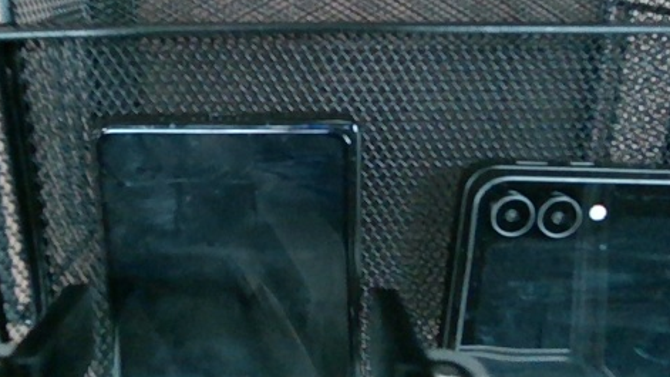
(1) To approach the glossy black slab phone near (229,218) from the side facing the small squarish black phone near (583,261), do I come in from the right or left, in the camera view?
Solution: right
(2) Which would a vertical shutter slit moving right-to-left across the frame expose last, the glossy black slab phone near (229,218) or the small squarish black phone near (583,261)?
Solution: the glossy black slab phone
